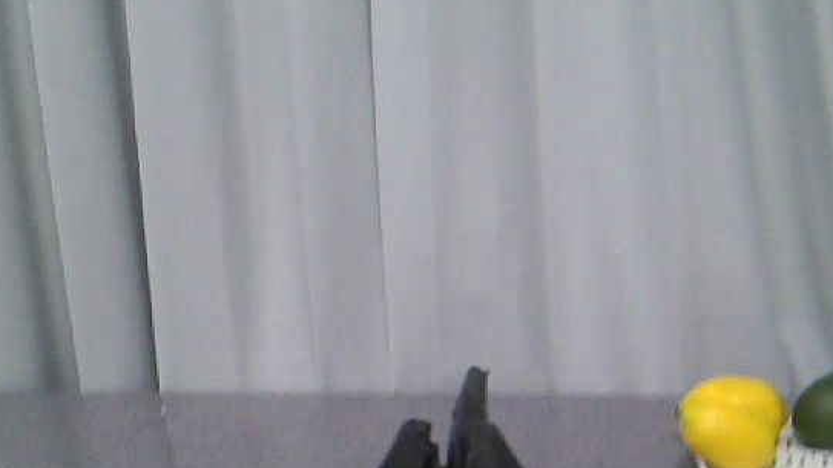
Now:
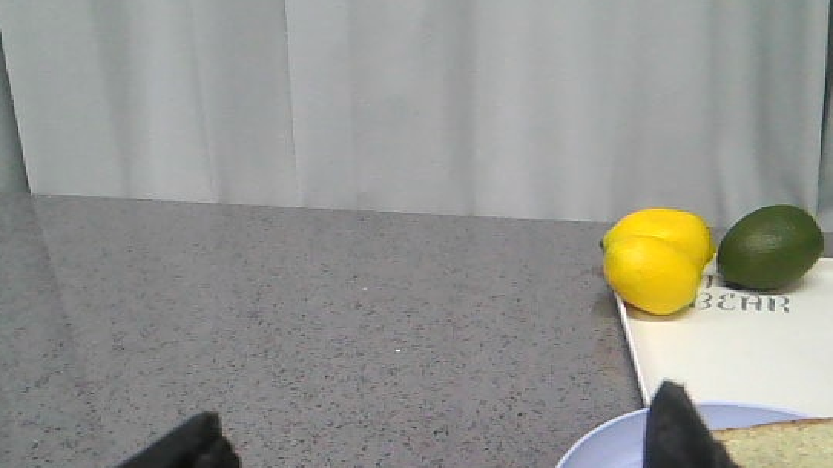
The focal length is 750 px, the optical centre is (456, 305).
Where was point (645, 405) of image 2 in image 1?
out of view
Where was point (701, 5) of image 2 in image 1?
[745, 198]
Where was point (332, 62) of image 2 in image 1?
[422, 264]
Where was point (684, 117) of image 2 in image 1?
[744, 294]
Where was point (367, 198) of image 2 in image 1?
[454, 381]
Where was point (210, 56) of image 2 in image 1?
[320, 265]
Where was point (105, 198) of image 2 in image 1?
[223, 392]
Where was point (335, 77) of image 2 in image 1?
[425, 277]
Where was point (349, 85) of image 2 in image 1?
[436, 282]
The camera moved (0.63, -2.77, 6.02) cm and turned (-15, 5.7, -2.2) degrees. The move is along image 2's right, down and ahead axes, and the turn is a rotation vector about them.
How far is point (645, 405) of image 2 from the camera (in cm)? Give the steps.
Match in image 1: out of view, so can't triangulate
Depth by eye: about 48.4 cm
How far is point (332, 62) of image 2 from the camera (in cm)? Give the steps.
Match in image 1: (422, 264)
Lens distortion: small
Corrected for the turn = (422, 264) rotated by (15, -5.7, 2.2) degrees = (348, 55)
Shift in x = 348 - 332 = 16 px
Pixels from centre = 348 - 456 = -108 px
Depth = (focal length * move right - pixels from centre * move ahead) / shift = (750 * 0.63 - (-108) * 6.02) / 16 = (472.5 - (-650.16)) / 16 = 1122.66 / 16 = 70.2 cm
